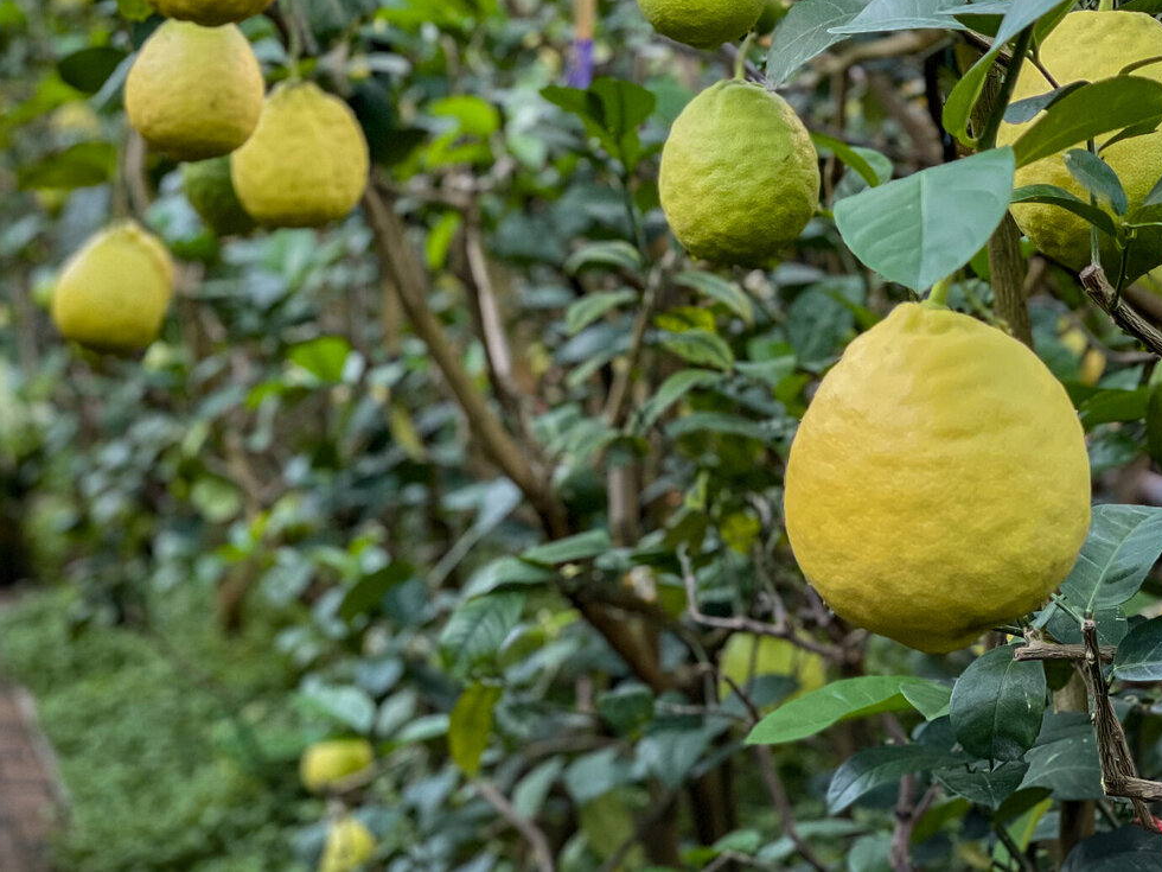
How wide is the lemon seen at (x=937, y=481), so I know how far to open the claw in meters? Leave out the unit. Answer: 0.114
